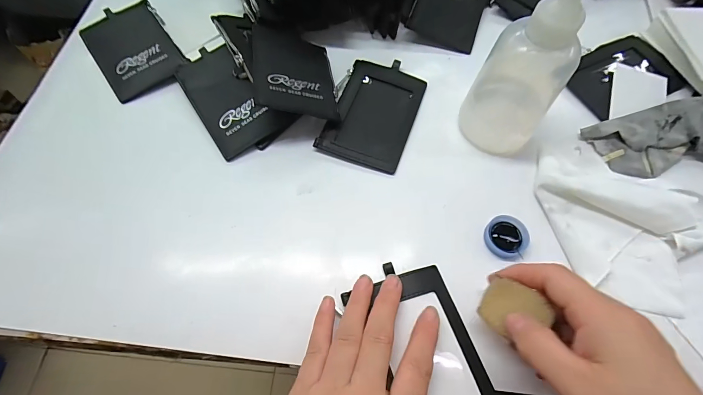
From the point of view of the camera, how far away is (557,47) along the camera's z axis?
8.96 inches

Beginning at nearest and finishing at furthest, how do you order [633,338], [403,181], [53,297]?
[633,338], [403,181], [53,297]

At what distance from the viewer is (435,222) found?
0.924 ft

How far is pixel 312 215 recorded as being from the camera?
0.926 ft

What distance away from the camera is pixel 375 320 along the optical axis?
0.724ft

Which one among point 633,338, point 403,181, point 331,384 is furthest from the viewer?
point 403,181

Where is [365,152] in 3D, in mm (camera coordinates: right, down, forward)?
(12, -39, 306)

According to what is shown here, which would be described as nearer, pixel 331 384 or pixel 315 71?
pixel 331 384

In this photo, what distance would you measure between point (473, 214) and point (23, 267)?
402 mm

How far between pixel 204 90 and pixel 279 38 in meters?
0.09

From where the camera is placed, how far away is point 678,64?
13.72 inches

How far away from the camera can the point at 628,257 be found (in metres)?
0.27

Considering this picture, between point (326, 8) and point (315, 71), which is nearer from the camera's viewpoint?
point (315, 71)

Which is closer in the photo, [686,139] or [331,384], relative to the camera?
[331,384]

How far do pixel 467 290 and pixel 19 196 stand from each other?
391 millimetres

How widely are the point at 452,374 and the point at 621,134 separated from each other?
25.5 centimetres

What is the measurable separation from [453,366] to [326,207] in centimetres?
14.4

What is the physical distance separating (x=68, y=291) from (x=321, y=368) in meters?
0.33

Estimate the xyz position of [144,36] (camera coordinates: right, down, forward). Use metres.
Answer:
(-0.205, -0.160, 0.349)

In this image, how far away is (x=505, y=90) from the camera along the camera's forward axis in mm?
292

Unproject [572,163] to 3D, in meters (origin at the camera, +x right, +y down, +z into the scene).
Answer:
(0.186, -0.029, 0.298)

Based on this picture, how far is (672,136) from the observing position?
0.30m

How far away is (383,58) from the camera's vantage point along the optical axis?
352 mm
